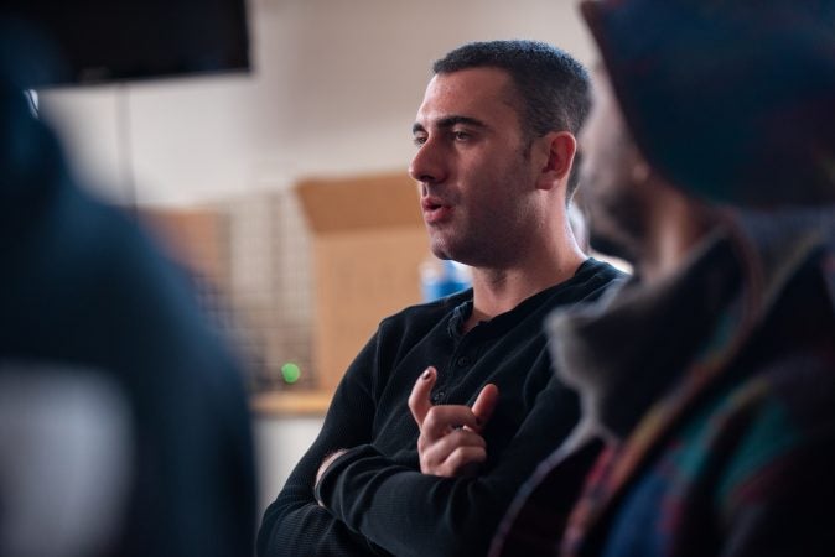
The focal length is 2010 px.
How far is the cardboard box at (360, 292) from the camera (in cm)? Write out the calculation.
Endpoints: (306, 178), (330, 390)
True size ≈ 34.8 cm
Size in pixels = √((330 − 306)² + (390 − 178)²) = 213 px
Depth = focal length × true size / size in pixels = 2010 × 34.8 / 213 = 328.4 cm
